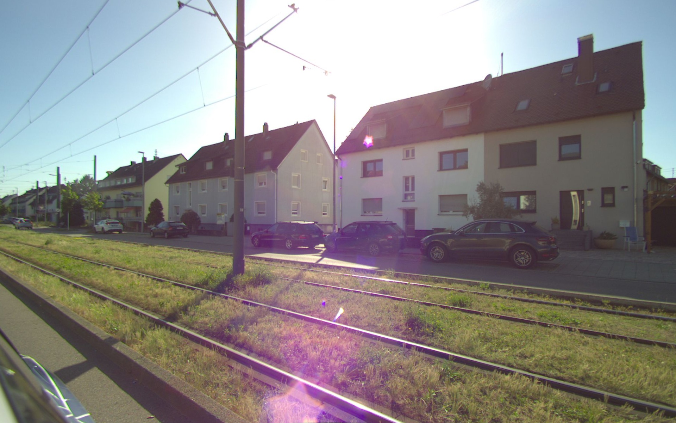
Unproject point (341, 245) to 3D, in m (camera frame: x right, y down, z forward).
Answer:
(0.39, 1.56, 16.04)

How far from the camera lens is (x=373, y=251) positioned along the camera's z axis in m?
14.9

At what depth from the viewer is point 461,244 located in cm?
1239

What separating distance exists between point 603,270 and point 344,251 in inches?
383

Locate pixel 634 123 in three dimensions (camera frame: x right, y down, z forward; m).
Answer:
(14.35, -3.98, 16.67)

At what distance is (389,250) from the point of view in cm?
1454

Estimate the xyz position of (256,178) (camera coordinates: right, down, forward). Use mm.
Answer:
(-7779, -3159, 35958)

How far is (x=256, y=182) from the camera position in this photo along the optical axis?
35.9 meters

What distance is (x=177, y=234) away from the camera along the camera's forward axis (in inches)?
1091

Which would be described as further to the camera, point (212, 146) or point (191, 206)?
point (212, 146)

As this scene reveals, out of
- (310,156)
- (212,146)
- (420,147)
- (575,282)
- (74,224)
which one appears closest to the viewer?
(575,282)

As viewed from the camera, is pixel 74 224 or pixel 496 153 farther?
pixel 74 224

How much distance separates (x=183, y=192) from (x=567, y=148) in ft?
135

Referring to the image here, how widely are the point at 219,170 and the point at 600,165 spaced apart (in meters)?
35.6

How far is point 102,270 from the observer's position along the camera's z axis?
9696mm

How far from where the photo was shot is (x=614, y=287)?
7.97m

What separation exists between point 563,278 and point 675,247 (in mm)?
12441

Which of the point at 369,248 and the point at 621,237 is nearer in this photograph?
the point at 369,248

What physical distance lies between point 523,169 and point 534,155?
3.19 feet

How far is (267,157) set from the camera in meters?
36.0

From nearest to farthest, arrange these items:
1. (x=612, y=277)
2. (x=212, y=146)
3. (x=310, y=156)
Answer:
(x=612, y=277), (x=310, y=156), (x=212, y=146)

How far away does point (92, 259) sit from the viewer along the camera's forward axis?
505 inches

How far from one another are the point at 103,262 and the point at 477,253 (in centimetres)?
1270
